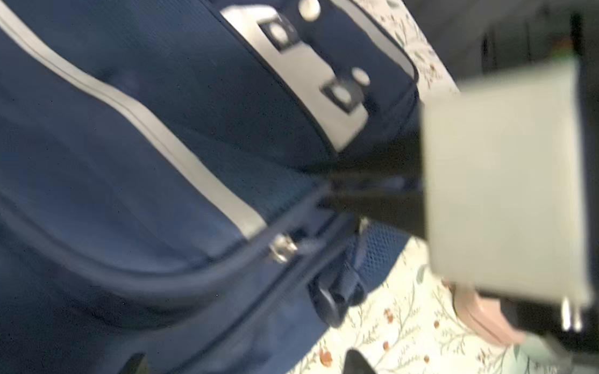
Prompt: Say the depth of the spot at pixel 1,291. I need it in m.
Response: 0.095

Prompt: Out of the spot at pixel 350,123 and the spot at pixel 213,33, which one is the farther away?
Response: spot at pixel 350,123

Prompt: From the camera, how far is the spot at pixel 359,119 (m)?
Response: 0.250

Prompt: Could you estimate how far the spot at pixel 8,71 is from the camera (m)?
Response: 0.115

Prompt: At what distance from the camera does the spot at pixel 186,71 appear (m)?
Response: 0.167

